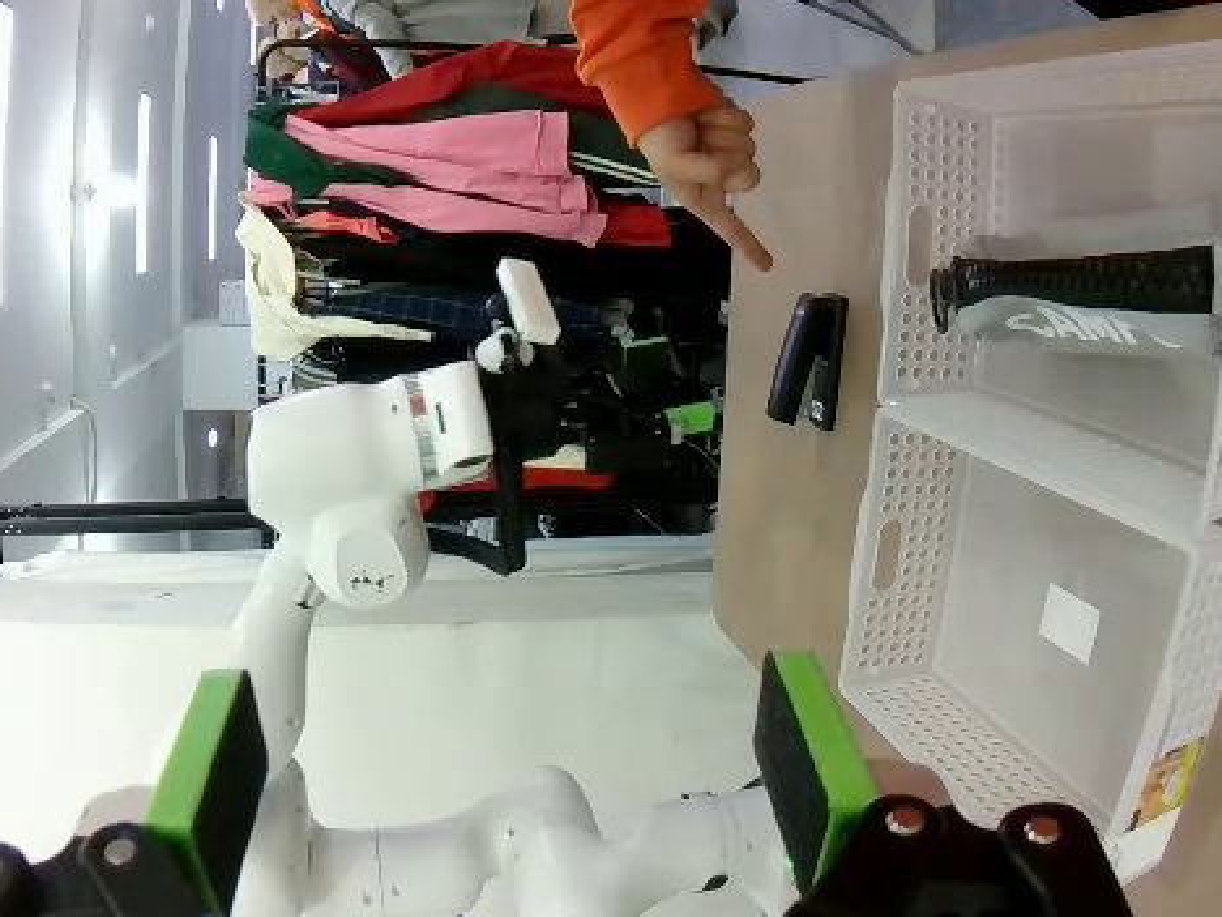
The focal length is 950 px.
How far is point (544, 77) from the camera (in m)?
1.867
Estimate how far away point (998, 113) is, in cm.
54.4
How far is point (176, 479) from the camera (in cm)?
561.6
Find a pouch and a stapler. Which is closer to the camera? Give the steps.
Pouch: at (1082, 280), depth ≈ 38.9 cm
Stapler: at (808, 361), depth ≈ 77.9 cm
Compare the depths: 38.9 < 77.9
Answer: pouch
